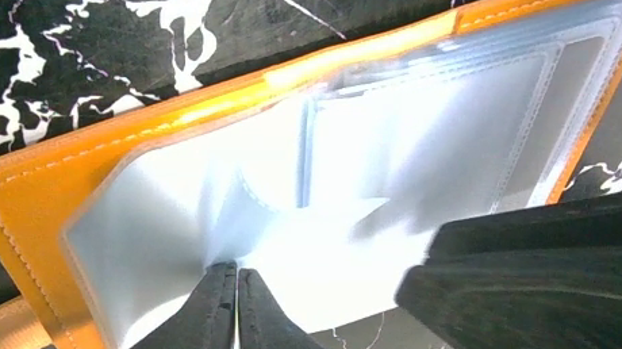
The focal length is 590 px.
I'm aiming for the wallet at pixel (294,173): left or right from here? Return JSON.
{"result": "right"}
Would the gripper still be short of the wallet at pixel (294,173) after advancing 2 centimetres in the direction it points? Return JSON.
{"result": false}
